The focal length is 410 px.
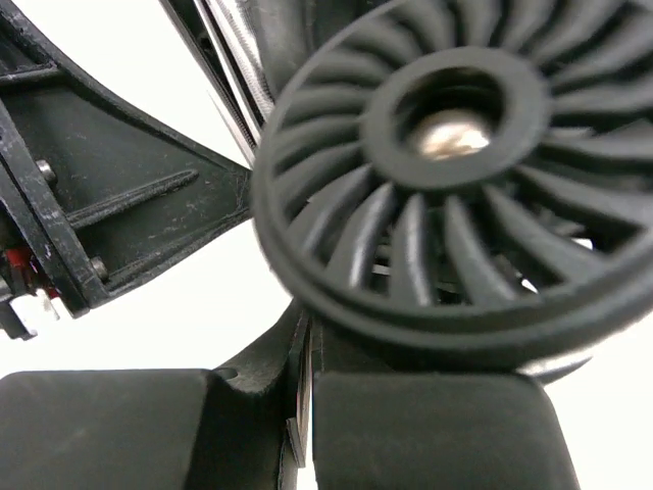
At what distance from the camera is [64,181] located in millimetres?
114

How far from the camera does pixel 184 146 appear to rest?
0.454 feet

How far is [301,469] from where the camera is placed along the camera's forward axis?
69 millimetres

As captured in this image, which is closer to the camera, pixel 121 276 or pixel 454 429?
pixel 454 429

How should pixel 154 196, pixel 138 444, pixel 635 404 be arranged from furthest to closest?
pixel 635 404, pixel 154 196, pixel 138 444

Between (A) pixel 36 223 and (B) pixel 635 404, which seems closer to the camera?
(A) pixel 36 223

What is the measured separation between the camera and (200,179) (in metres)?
0.143

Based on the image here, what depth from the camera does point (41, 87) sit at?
110 mm

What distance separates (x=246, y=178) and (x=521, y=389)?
0.450 ft

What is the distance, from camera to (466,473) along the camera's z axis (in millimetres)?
29

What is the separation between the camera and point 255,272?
0.881ft

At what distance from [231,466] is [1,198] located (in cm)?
9.2

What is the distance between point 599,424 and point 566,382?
23 millimetres

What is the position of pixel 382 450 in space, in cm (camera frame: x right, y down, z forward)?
(0.4, 1.5, 3.0)

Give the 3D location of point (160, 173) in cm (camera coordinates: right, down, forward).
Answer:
(-5.5, -2.5, 13.2)

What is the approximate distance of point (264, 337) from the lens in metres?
0.099

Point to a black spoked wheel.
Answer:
[459, 174]

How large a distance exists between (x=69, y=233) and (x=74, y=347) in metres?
0.190
